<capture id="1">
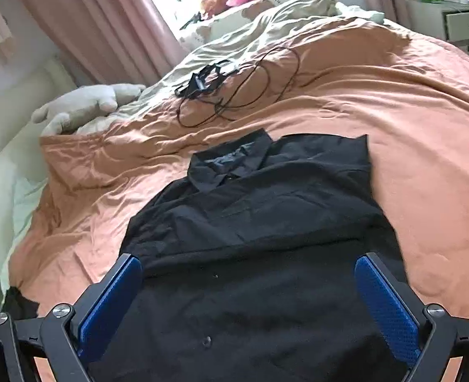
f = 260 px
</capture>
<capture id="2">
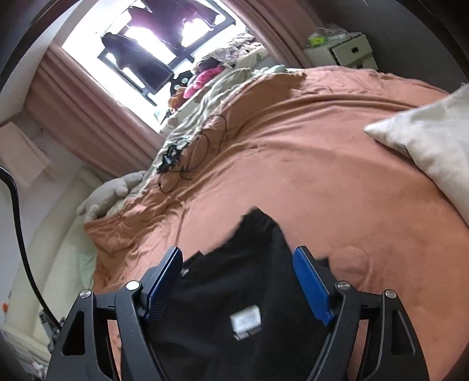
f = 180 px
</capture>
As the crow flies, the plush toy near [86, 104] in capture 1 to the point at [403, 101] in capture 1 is 1169 mm.
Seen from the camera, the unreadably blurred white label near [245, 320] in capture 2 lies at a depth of 175 mm.
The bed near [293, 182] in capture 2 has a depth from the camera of 291 mm.
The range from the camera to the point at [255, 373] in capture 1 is 220 mm.
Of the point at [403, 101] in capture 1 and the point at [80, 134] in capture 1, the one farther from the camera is the point at [80, 134] in capture 1.
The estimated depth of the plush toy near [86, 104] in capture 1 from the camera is 969 mm.
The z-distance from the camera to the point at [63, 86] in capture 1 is 1339 mm.
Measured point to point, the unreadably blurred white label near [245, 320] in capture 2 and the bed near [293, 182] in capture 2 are 220 mm apart.
